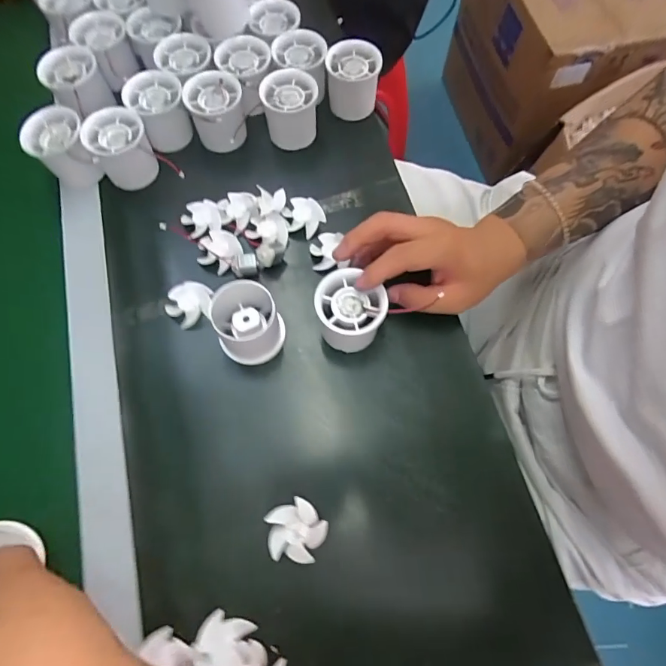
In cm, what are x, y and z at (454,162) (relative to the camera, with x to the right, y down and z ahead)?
(37.4, -52.5, 135.5)

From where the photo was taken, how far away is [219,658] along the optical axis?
0.961ft

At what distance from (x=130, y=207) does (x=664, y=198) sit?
449 mm

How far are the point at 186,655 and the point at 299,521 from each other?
10.9 centimetres

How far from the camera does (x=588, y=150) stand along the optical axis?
0.379 m

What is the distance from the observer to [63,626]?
21.3cm

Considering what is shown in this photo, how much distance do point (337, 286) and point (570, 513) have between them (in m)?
0.316

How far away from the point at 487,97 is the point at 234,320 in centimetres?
123.4

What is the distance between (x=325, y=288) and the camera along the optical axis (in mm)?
355

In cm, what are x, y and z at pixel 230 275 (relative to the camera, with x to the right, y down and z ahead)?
(-9.7, -5.4, 41.3)

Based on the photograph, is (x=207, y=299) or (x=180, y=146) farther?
(x=180, y=146)

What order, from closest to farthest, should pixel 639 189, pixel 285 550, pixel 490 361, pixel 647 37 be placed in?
pixel 285 550, pixel 639 189, pixel 490 361, pixel 647 37

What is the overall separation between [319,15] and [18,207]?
1.798 feet

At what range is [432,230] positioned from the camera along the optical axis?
1.156 ft

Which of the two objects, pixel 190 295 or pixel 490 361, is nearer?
pixel 190 295

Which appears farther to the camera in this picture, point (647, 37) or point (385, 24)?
point (647, 37)

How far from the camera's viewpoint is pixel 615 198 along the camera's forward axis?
372 millimetres

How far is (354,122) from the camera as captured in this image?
1.595 feet

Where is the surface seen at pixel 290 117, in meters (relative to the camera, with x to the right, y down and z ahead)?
(-0.041, -0.210, 0.429)

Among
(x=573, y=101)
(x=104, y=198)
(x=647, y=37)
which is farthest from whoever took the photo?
(x=573, y=101)

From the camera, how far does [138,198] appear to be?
0.449 metres

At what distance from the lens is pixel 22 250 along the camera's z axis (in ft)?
2.148

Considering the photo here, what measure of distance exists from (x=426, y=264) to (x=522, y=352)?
179 millimetres
